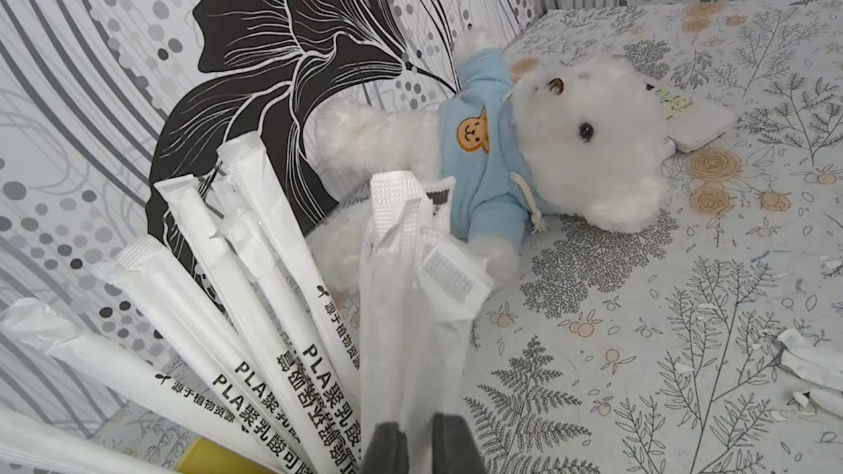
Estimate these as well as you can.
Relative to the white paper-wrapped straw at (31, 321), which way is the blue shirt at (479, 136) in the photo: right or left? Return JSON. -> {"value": "right"}
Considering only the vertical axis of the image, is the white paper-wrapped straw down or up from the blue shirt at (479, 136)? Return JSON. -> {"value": "down"}
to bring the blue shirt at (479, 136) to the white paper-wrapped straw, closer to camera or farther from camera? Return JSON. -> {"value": "closer"}
